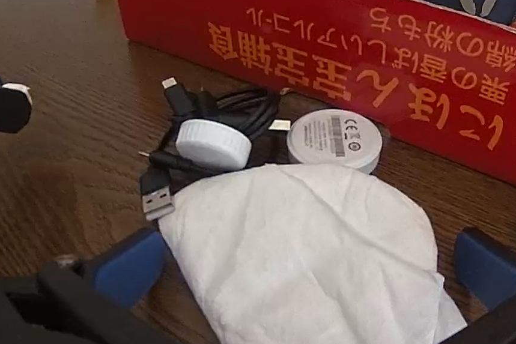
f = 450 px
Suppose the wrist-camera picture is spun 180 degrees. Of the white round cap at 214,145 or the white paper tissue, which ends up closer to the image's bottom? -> the white round cap
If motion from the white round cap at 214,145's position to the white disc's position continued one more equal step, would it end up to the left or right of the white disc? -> right
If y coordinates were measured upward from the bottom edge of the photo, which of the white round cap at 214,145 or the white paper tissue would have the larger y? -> the white round cap
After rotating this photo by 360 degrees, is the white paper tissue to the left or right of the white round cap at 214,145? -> right
